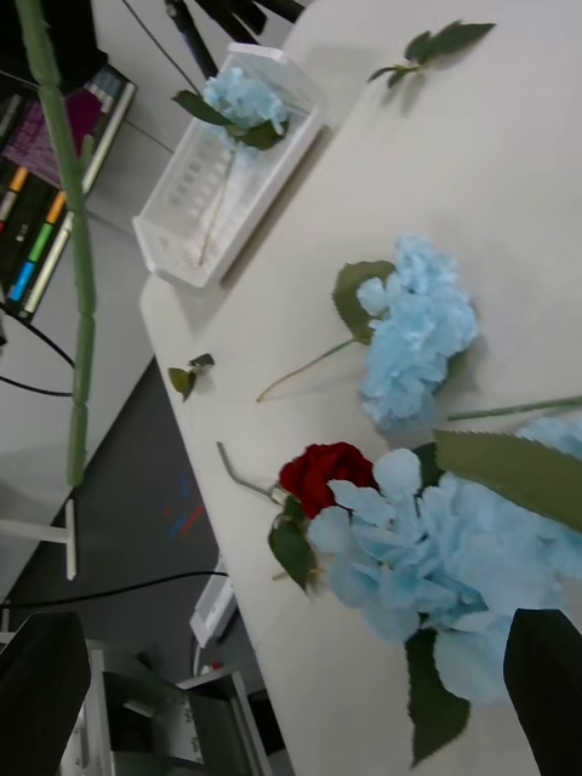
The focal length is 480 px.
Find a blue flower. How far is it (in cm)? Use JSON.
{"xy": [421, 317], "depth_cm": 37.5}
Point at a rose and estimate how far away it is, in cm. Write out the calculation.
Position in the image: (308, 478)
Edges: (289, 492), (363, 456)
Apparent span = sqrt((363 - 289)^2 + (492 - 456)^2) = 82 px
Actual span: about 7.1 cm
Distance from the camera = focal length * actual span / apparent span = 480 * 7.1 / 82 = 41.6 cm
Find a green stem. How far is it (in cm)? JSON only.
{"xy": [230, 473], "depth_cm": 62.2}
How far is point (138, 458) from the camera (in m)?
2.710
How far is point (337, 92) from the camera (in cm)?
73.8
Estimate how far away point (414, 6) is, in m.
0.654
